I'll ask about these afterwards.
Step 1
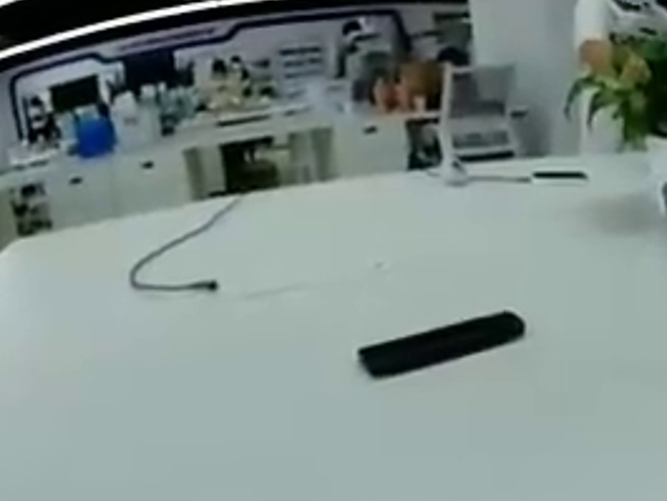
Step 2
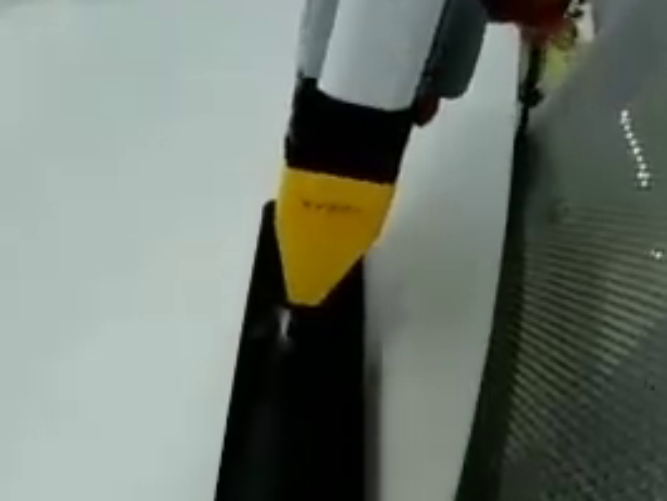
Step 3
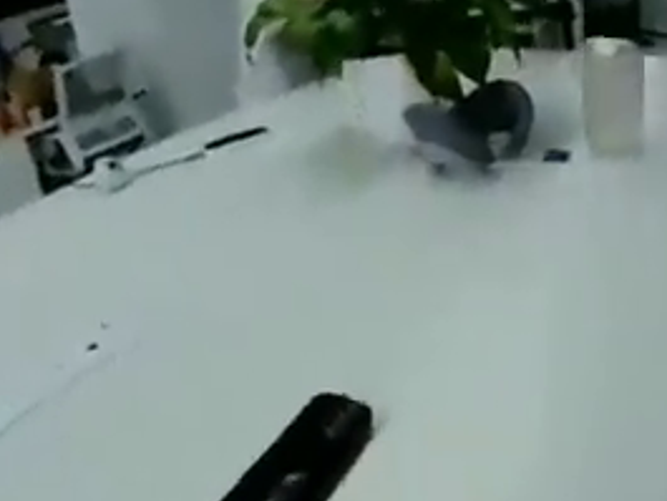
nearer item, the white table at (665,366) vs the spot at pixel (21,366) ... the white table at (665,366)
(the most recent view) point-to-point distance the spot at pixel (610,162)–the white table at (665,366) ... 362 mm
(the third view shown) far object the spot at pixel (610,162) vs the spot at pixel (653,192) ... the spot at pixel (610,162)
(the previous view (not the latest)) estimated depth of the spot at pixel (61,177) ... 236 mm
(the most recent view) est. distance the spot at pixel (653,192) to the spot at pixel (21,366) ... 615 mm
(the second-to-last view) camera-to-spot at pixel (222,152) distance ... 253 mm
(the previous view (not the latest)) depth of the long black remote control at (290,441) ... 131 mm
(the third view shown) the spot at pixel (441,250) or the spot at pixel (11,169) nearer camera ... the spot at pixel (441,250)
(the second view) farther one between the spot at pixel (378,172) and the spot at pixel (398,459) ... the spot at pixel (398,459)
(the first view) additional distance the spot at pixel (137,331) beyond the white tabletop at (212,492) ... 240 mm
